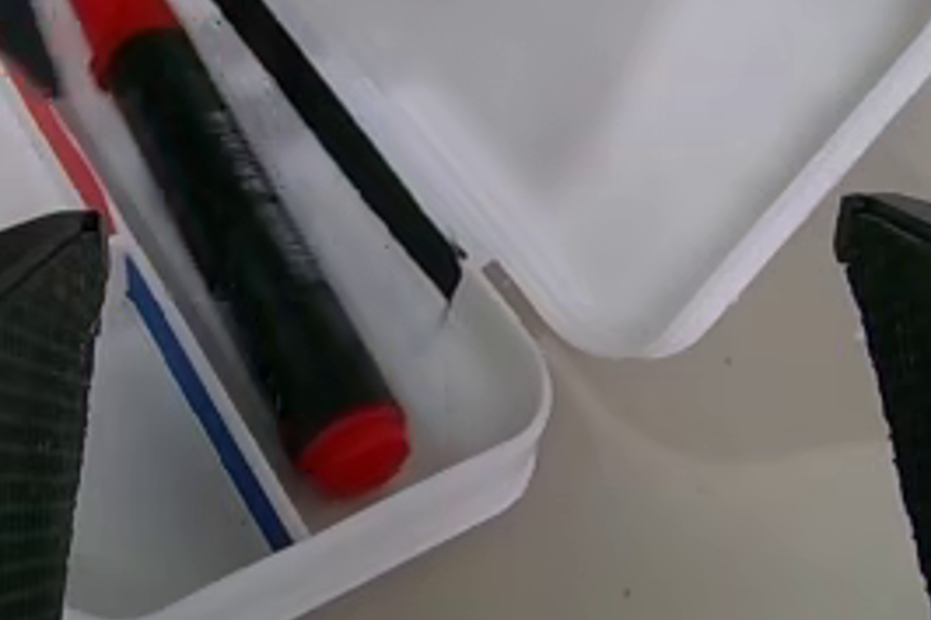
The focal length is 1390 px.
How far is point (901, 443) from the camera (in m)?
0.095
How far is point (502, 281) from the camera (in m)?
0.242
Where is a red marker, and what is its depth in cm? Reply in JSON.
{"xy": [337, 415], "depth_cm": 21.0}
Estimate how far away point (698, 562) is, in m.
0.219
